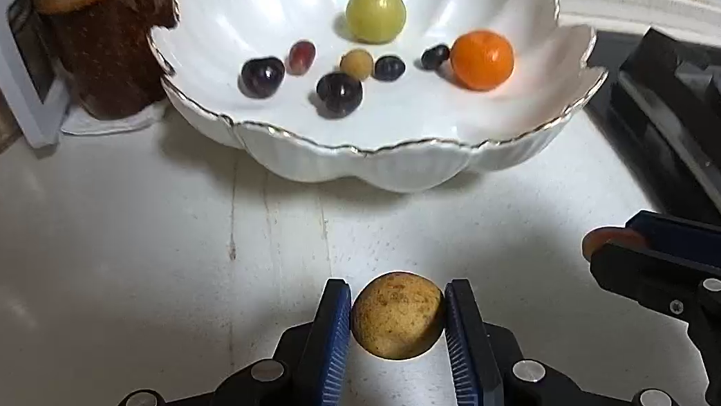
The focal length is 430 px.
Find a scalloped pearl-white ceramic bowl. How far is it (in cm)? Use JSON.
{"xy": [522, 117], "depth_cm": 25.8}
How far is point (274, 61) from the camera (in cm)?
26.3
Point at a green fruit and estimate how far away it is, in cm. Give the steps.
Location: (376, 11)
Edge pixels: (345, 13), (405, 13)
Apparent size = 405 - 345 = 60 px
Physical size ≈ 4.6 cm
Distance = focal length × physical size / apparent size = 430 × 4.6 / 60 = 33.0 cm
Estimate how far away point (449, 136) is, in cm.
26.0
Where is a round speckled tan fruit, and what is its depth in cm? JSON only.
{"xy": [395, 313], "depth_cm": 10.9}
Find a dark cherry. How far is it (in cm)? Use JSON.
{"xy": [261, 76], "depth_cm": 25.8}
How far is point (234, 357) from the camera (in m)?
0.165
